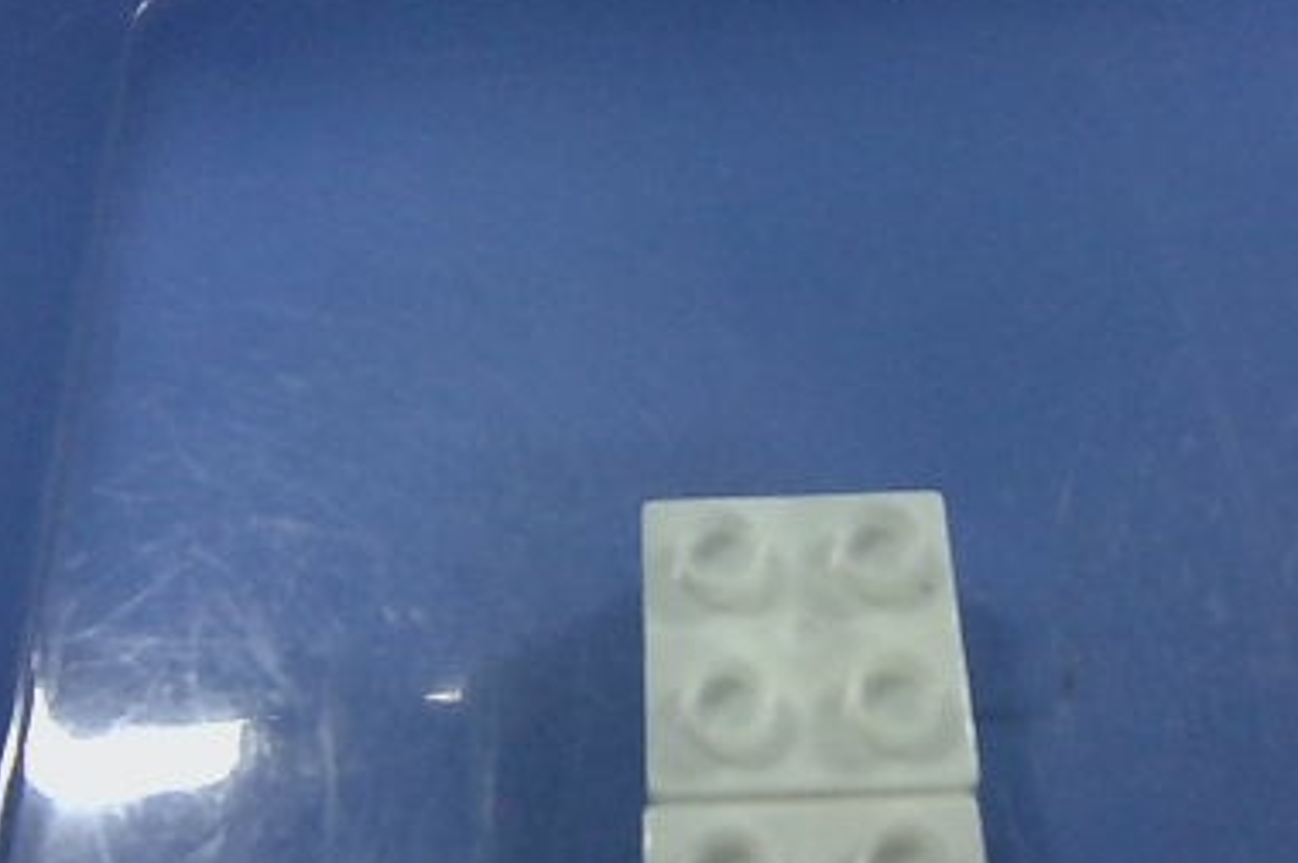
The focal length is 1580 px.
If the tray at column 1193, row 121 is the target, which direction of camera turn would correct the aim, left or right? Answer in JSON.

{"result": "right"}

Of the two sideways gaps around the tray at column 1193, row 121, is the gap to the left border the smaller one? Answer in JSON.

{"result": "no"}

